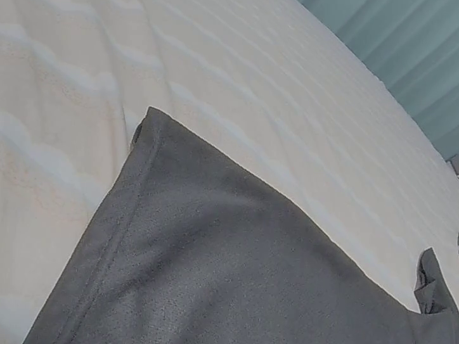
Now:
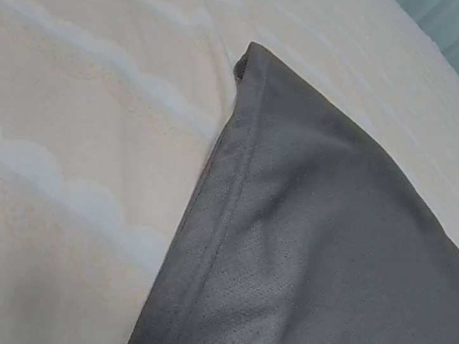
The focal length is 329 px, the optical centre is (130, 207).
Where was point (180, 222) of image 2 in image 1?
[51, 291]
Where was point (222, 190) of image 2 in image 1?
[98, 258]
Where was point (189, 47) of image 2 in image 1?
[89, 112]
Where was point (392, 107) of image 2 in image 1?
[318, 154]
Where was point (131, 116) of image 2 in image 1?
[14, 189]
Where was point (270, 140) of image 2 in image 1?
[159, 205]
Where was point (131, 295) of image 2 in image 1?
out of view
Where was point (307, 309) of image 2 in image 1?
out of view
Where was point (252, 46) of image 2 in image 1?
[150, 111]
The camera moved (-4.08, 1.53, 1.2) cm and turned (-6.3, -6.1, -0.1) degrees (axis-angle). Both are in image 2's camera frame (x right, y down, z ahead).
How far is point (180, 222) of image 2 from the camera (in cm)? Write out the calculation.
Match in image 1: (51, 291)
Lens distortion: small
With the camera's turn undone = (51, 291) rotated by (6.3, 6.1, 0.1) degrees = (88, 252)
Disparity in x = 88 − 180 = -92 px
Pixels from centre = 88 − 130 = -42 px
Depth = (focal length × move right − pixels from centre × move ahead) ÷ disparity = (329 × (-4.08) − (-42) × 1.2) ÷ (-92) = (-1342.32 − (-50.4)) ÷ (-92) = -1291.92 ÷ (-92) = 14.0 cm
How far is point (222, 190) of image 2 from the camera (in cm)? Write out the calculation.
Match in image 1: (98, 258)
Lens distortion: small
With the camera's turn undone = (98, 258) rotated by (6.3, 6.1, 0.1) degrees = (133, 221)
Disparity in x = 133 − 222 = -89 px
Pixels from centre = 133 − 130 = 3 px
Depth = (focal length × move right − pixels from centre × move ahead) ÷ disparity = (329 × (-4.08) − 3 × 1.2) ÷ (-89) = (-1342.32 − 3.6) ÷ (-89) = -1345.92 ÷ (-89) = 15.1 cm
